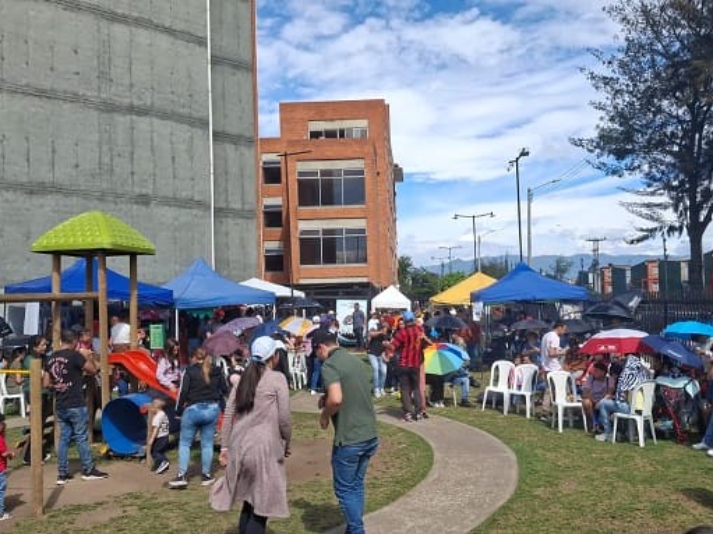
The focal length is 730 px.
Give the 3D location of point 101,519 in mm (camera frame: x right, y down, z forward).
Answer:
(-2639, 2615, 7664)

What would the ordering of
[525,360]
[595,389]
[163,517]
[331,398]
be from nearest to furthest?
[331,398], [163,517], [595,389], [525,360]

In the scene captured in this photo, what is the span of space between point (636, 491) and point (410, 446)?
3.54 m

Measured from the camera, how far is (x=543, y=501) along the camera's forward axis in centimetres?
777

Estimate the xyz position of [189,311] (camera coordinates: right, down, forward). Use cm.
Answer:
(-497, 133, 2192)

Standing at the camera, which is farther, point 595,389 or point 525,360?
point 525,360

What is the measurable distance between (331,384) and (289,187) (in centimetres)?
4192

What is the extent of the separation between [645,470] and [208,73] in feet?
96.6

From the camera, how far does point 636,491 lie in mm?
8066

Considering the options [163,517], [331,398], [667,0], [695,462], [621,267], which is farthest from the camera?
[621,267]

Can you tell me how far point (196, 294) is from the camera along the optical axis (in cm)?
1754

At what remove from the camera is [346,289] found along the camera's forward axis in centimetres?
4770

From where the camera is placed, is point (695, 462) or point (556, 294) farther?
point (556, 294)

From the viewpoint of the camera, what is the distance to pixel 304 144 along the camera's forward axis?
155ft

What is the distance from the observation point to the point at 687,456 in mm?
9736

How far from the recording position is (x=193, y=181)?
110ft

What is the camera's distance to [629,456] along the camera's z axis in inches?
387

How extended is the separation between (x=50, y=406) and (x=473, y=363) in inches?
513

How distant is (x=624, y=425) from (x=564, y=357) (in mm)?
2261

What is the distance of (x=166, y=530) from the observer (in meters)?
7.19

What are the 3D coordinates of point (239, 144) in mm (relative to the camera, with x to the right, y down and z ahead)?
(-5801, -6092, 36442)

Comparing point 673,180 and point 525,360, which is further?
point 673,180

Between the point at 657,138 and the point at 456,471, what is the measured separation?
85.4 feet
